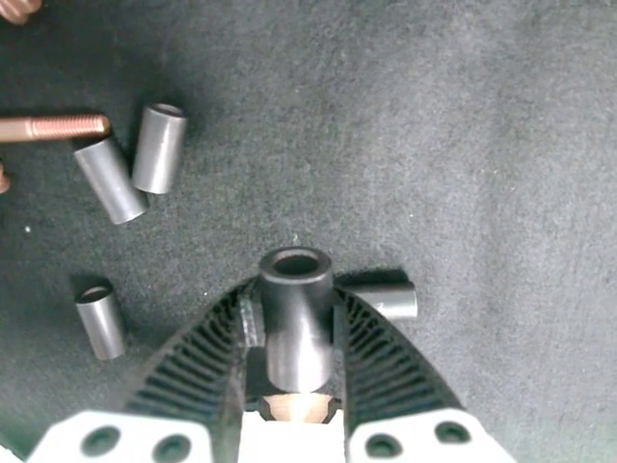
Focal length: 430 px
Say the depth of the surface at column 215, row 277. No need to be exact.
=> It's roughly 22 cm from the lens.
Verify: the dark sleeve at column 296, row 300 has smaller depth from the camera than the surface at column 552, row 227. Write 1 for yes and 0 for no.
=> 1
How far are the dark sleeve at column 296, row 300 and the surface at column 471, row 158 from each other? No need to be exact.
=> 12 cm or so.
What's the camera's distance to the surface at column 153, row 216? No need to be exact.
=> About 21 cm.
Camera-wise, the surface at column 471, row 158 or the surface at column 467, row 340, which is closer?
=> The surface at column 471, row 158 is the nearer one.
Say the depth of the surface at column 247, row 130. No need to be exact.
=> It's roughly 19 cm from the lens.
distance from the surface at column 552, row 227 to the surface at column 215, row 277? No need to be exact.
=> They're about 16 cm apart.
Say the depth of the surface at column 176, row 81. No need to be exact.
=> Close to 18 cm.
